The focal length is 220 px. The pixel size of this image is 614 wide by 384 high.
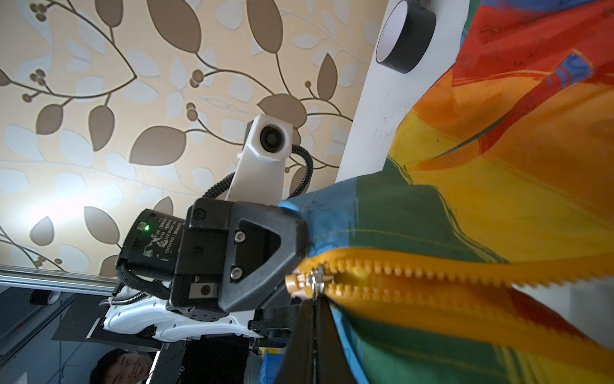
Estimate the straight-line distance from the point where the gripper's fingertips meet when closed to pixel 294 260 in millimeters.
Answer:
21

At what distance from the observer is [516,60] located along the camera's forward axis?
0.155 m

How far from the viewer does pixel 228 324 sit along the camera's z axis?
14.21 inches

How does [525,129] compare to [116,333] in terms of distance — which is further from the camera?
[116,333]

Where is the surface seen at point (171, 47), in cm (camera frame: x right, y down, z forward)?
(-34.4, -31.4, 51.5)

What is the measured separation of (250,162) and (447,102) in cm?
19.9

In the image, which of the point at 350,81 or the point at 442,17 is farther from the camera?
the point at 350,81

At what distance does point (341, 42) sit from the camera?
582 mm

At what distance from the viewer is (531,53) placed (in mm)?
146

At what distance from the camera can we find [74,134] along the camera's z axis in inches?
20.68

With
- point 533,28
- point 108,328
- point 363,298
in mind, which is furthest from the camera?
point 108,328

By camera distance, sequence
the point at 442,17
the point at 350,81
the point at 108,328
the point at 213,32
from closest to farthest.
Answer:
the point at 442,17 → the point at 108,328 → the point at 213,32 → the point at 350,81

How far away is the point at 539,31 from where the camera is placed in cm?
13.8

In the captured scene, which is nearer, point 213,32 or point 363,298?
point 363,298

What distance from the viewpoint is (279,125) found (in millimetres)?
210

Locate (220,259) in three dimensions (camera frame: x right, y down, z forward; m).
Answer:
(-0.072, 0.053, 0.166)

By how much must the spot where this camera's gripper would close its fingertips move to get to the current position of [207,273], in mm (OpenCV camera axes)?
(-79, 10, 66)

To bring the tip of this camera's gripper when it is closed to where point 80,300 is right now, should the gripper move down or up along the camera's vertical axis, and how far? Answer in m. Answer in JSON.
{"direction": "down", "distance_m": 0.293}

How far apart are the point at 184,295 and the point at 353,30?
0.663 m

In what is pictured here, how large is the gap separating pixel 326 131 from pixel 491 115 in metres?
0.484

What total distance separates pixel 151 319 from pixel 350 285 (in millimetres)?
411

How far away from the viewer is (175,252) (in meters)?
0.210

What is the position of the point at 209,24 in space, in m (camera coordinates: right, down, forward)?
(-0.254, -0.366, 0.518)

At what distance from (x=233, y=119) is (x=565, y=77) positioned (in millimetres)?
595

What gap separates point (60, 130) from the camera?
1.701ft

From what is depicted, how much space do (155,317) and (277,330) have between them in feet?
0.637

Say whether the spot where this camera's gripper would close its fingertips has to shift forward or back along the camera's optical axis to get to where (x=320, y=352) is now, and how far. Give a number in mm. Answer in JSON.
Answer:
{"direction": "back", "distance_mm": 30}
